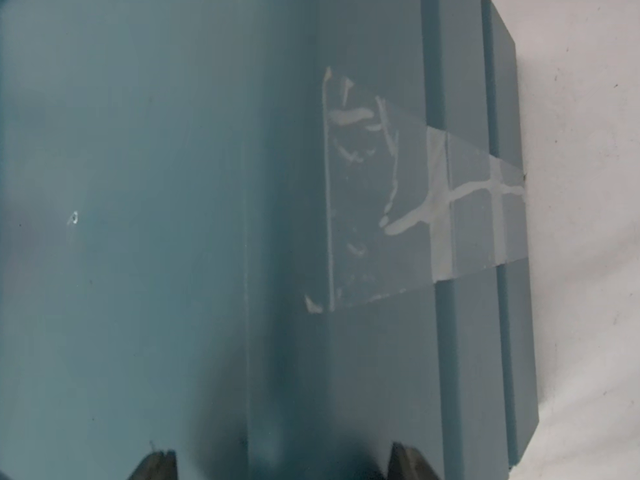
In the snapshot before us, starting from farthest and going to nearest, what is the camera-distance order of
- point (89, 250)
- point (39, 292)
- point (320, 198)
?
1. point (39, 292)
2. point (89, 250)
3. point (320, 198)

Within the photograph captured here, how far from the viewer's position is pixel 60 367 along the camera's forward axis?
14.0 cm

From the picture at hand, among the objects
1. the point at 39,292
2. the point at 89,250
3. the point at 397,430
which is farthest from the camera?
the point at 39,292

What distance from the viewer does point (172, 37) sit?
0.350 feet

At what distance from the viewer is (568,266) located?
255 mm

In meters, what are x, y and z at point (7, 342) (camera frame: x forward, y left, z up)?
(0.167, 0.127, -0.039)

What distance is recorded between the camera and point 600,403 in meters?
0.25

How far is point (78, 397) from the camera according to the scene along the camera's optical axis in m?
0.13

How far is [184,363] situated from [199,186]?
40mm

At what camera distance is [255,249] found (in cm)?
8.3

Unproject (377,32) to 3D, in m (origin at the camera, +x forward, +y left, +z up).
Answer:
(0.107, -0.013, 0.047)

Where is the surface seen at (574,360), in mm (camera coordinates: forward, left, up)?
(253, -137, -61)

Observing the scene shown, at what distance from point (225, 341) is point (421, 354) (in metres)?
0.06

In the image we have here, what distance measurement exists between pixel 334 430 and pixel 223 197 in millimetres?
50

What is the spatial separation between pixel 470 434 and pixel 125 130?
14.4cm

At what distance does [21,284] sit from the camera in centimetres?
15.9

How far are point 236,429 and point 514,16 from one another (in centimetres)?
27.5

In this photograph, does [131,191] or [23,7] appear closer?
[131,191]

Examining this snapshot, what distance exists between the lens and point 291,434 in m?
0.08

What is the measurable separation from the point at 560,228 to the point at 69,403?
0.829 ft

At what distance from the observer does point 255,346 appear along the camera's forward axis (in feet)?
0.27

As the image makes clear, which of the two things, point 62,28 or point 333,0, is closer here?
point 333,0

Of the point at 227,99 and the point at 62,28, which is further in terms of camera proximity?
the point at 62,28
